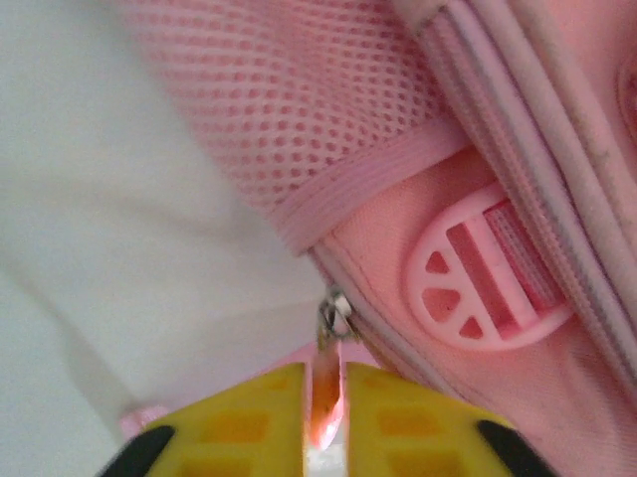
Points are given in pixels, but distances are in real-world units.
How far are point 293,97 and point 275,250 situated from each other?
0.211 feet

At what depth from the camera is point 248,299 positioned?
5.43 inches

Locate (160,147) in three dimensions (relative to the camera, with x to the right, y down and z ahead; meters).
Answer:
(-0.053, -0.030, 0.131)

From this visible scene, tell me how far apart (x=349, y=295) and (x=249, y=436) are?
3.4 centimetres

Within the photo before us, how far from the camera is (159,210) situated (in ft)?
0.434

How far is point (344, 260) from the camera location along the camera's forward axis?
84 millimetres

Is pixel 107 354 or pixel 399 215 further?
pixel 107 354

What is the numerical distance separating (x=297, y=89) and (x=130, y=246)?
0.084 metres

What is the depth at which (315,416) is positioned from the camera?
0.304 ft

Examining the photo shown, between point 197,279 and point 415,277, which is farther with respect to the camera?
point 197,279

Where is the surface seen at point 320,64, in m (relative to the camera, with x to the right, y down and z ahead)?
(0.000, -0.040, 0.089)

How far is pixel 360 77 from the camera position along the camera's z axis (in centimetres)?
8.9

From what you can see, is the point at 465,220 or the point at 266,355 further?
the point at 266,355

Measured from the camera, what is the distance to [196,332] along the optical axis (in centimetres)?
13.7

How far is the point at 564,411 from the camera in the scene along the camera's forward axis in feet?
0.288

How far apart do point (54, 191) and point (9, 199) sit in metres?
0.014

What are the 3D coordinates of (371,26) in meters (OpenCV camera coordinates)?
(0.012, -0.049, 0.089)

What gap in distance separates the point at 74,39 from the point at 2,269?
7.9 centimetres

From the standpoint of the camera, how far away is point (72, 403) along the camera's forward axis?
0.437 ft

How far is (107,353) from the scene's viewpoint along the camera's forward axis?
0.133 m

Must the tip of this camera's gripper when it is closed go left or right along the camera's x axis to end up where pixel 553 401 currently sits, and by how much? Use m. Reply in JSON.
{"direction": "right", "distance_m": 0.052}

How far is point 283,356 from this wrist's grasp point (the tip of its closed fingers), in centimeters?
5.0

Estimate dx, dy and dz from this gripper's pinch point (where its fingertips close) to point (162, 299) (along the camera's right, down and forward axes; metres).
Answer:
(-0.055, -0.014, 0.041)

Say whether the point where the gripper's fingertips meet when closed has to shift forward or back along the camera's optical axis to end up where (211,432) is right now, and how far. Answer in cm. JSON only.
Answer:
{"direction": "back", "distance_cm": 2.7}
